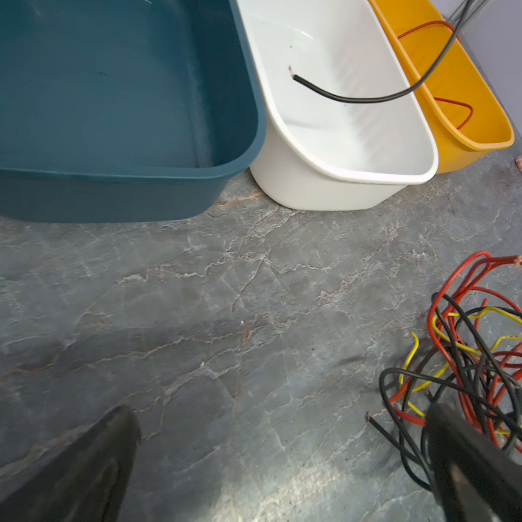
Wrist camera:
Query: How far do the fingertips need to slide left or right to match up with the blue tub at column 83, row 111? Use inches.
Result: 4.8 inches to the left
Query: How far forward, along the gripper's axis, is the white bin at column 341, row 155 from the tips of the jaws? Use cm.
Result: 24.5 centimetres
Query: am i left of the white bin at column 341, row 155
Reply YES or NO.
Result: YES
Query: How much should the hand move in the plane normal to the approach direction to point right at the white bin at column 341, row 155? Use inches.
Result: 2.7 inches to the right, 1.6 inches up
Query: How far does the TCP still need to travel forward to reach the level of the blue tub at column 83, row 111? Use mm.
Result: 151 millimetres
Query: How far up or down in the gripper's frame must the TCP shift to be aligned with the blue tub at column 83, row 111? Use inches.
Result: 3.2 inches up
